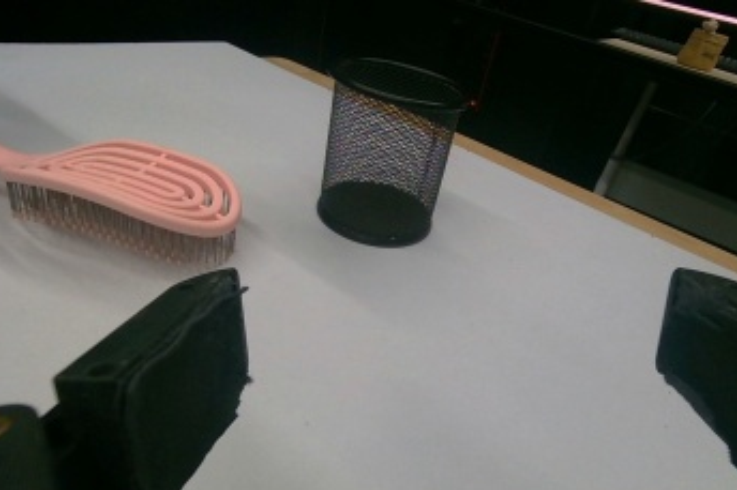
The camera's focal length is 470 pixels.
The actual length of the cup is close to 12.5 cm.
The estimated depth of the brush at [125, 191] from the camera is 23.2 cm.
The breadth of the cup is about 7.5 cm.
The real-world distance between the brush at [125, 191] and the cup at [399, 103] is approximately 14.7 cm.
